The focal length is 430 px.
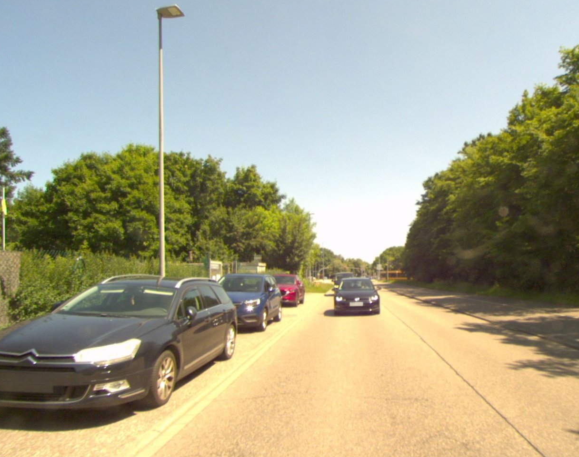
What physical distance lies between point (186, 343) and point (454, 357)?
4.90m

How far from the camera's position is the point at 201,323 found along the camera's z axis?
6669 millimetres

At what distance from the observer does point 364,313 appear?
17.5 meters

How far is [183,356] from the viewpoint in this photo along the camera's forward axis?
230 inches

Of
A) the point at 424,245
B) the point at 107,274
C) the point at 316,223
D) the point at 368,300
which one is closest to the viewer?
the point at 107,274

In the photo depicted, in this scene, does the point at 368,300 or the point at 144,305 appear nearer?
the point at 144,305

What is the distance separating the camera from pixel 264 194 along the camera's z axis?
49391 mm

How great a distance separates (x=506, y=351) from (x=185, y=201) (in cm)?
3927

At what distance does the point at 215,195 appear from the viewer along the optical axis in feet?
159

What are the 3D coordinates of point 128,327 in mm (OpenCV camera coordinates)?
(-1946, 1257, 5649)

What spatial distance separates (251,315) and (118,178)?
32710 mm

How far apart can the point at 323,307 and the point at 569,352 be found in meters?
14.8

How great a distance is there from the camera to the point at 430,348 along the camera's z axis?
28.3 feet

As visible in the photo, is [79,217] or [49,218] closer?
[79,217]

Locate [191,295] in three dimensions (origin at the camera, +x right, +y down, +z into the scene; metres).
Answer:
(-1.46, 1.06, 6.95)

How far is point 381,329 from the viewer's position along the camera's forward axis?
39.4 feet

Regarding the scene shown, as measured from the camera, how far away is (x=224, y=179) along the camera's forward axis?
44691mm

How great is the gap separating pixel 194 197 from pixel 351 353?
41415mm

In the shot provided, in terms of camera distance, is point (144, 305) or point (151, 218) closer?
point (144, 305)

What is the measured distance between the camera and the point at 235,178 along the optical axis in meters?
52.5

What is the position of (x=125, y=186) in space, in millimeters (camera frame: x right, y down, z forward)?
(-13117, -3262, 39083)

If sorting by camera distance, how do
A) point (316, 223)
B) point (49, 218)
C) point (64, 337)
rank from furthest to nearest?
point (316, 223), point (49, 218), point (64, 337)

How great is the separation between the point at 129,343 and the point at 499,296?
24.5 meters
